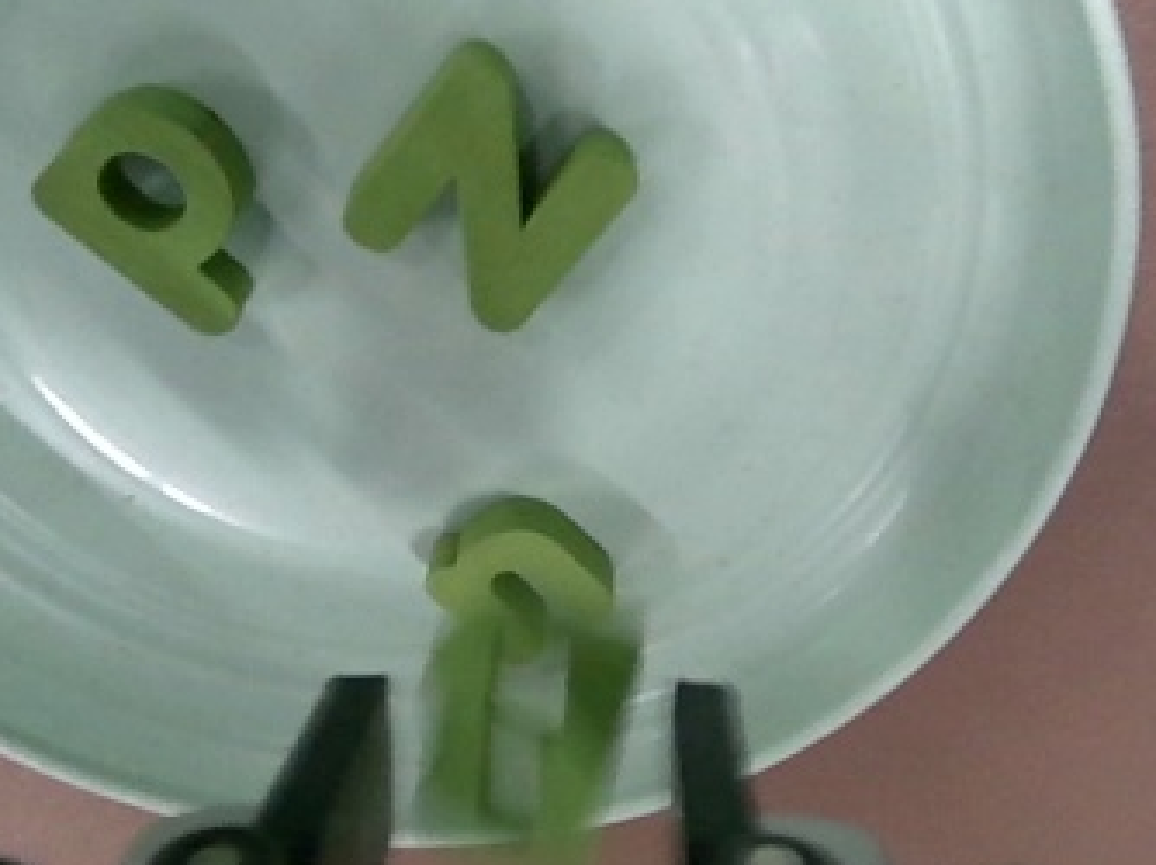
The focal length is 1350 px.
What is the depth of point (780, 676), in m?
0.208
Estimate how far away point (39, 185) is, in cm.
17.5
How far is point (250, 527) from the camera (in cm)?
21.3
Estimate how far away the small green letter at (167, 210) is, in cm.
18.9
